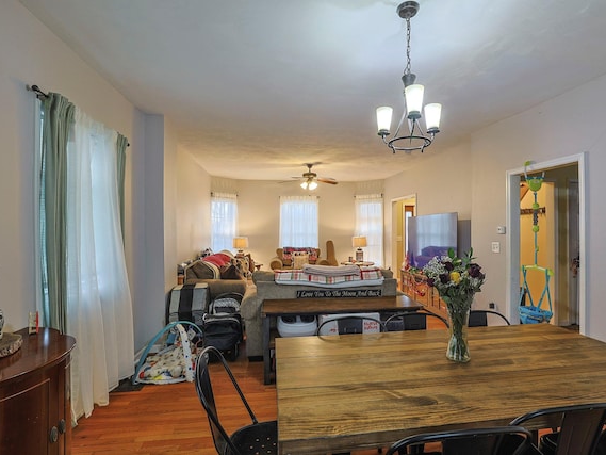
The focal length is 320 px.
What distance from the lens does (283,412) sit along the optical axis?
1156 mm

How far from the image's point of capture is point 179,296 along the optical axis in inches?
148

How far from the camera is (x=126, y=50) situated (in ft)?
7.58

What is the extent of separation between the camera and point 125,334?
287 cm

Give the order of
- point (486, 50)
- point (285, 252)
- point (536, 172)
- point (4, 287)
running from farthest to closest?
point (285, 252) → point (536, 172) → point (486, 50) → point (4, 287)

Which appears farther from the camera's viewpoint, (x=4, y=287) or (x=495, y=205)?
(x=495, y=205)

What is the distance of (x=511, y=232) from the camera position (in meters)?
3.52

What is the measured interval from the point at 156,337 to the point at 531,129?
4.39 meters

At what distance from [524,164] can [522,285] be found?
5.81ft

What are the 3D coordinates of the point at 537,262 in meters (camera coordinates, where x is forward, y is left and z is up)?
(4.47, -3.41, -0.51)

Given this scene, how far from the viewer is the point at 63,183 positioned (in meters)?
2.12

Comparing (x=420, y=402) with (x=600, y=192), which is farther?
(x=600, y=192)

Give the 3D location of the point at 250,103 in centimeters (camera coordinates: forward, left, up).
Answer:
(320, 51, 123)

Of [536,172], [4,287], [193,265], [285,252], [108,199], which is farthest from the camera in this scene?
[285,252]

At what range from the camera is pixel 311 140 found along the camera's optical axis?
4.49 meters

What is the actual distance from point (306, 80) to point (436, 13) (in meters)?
1.15

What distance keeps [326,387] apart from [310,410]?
18 cm

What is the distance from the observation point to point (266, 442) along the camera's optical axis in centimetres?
151

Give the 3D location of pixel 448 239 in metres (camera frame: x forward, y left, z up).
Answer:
(4.74, -2.23, -0.18)

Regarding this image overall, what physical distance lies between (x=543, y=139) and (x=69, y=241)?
4.21m

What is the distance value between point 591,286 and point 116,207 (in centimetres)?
412

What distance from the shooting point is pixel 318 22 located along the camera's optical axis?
192 cm

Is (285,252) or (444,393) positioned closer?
(444,393)
